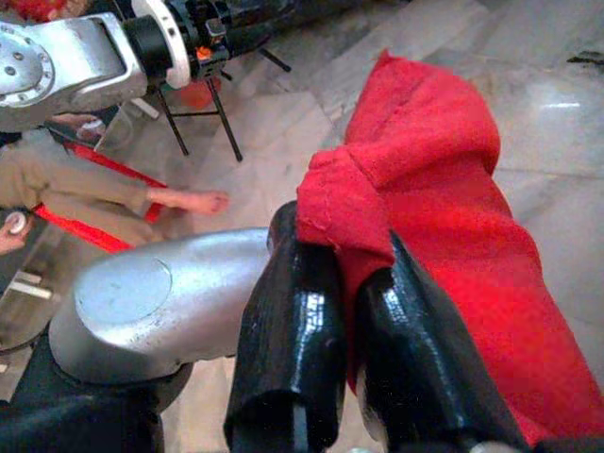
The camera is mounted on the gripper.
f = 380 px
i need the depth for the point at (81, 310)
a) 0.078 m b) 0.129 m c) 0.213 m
c
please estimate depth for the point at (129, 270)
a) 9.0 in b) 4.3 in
a
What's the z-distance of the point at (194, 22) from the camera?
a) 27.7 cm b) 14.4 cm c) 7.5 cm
a
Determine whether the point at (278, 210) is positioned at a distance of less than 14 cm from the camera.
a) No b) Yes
b
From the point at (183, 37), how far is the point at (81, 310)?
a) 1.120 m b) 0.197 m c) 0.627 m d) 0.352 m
b
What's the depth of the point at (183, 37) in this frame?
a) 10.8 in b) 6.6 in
a
